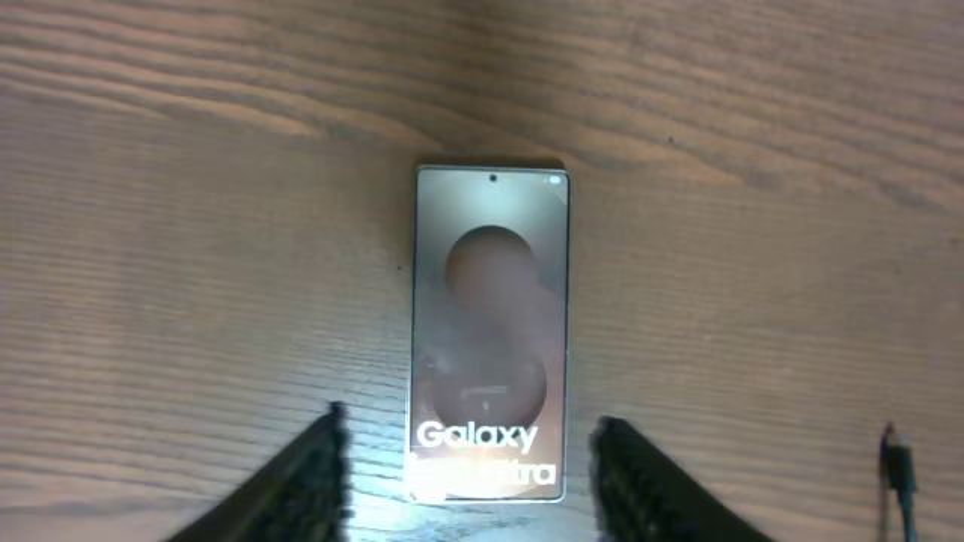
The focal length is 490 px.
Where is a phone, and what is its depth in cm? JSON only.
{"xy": [490, 277], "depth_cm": 24.1}
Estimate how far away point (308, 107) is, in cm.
24.1
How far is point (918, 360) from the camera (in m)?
0.267
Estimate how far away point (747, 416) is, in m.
0.258
